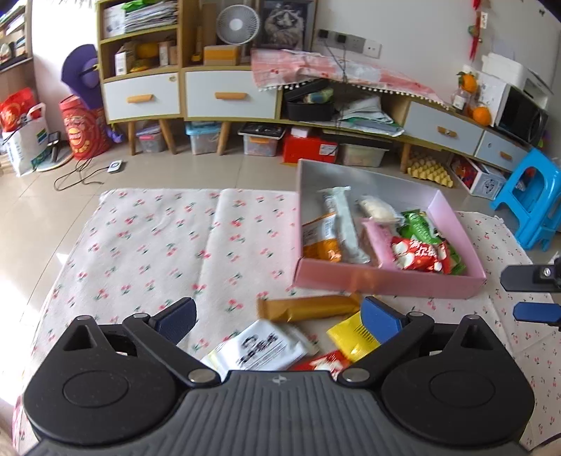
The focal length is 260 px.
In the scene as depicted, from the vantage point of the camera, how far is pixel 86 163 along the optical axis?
3.293 feet

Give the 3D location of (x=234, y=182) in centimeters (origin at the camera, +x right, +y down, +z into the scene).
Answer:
(-16.6, -21.5, 97.7)

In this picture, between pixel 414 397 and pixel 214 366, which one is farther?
pixel 214 366

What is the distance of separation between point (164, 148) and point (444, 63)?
4.899 feet

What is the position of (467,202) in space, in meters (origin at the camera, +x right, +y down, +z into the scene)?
(0.978, -0.188, 1.083)

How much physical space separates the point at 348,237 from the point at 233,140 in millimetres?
995

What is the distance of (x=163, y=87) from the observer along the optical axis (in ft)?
2.739

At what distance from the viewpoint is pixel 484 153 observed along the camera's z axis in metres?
0.994

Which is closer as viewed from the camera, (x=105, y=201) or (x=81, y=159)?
(x=105, y=201)

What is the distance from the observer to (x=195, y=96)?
878 millimetres

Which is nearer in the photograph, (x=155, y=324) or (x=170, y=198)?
(x=155, y=324)

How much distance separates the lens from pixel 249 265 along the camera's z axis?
0.945 feet

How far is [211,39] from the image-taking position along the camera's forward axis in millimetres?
806

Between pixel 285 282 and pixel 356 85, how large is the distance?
911mm

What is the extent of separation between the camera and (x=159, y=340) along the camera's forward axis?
0.075 meters

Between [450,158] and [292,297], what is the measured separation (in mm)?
1576

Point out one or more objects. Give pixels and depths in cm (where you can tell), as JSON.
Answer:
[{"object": "low wooden cabinet", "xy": [210, 91], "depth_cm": 86.9}, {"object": "small red packet", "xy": [325, 363], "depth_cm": 20.0}, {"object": "blue plastic stool", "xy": [529, 207]}, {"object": "long silver-white packet", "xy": [342, 224], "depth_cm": 30.0}, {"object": "brown bar", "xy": [309, 309], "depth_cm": 23.1}, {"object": "pale clear-wrapped bun", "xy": [379, 210]}]

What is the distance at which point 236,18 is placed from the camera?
744 millimetres
